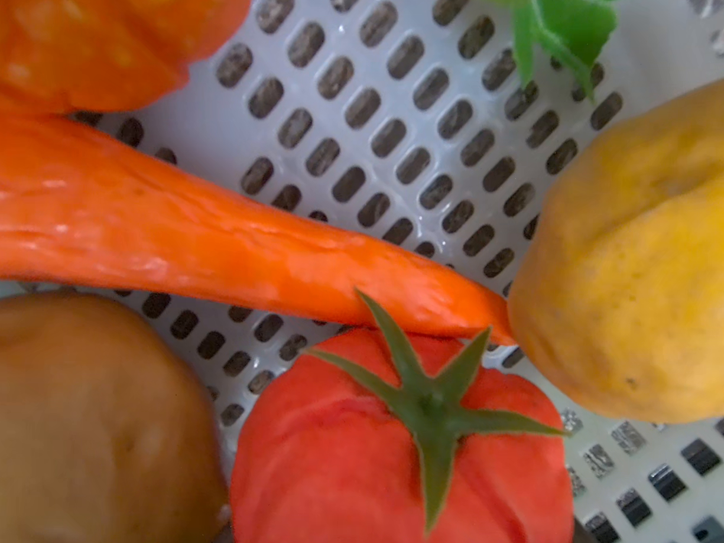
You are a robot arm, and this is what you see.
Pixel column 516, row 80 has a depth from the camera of 4.1 inches.
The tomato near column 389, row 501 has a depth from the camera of 2.5 inches.
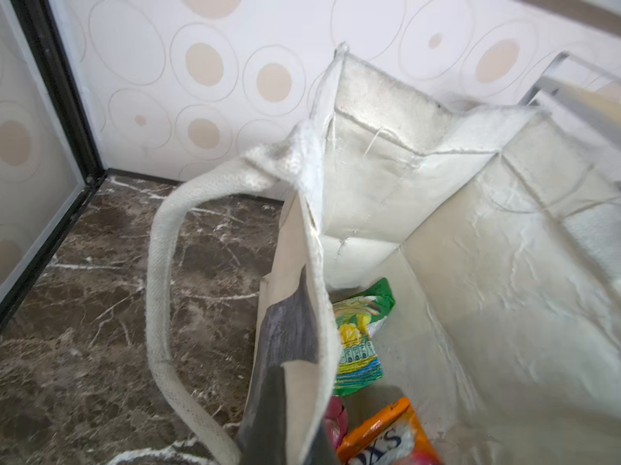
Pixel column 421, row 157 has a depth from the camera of 6.8 inches.
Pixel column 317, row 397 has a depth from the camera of 2.5 inches.
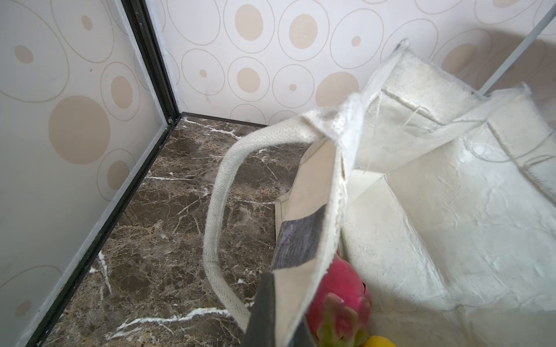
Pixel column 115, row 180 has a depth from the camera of 15.8 inches.
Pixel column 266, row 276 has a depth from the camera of 3.5 inches.
